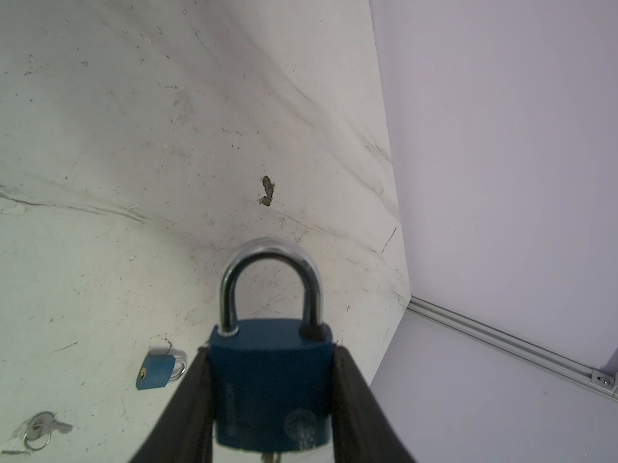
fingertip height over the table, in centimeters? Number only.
16.6
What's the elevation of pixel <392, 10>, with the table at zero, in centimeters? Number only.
1.9
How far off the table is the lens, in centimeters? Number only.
22.1
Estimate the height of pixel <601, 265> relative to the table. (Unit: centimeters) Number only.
29.2
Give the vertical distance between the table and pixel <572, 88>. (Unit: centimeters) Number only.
21.6
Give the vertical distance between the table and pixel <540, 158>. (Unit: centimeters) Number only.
20.0
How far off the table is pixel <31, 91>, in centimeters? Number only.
0.0
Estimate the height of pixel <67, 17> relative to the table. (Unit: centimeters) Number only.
0.0
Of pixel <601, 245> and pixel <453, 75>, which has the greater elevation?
pixel <601, 245>
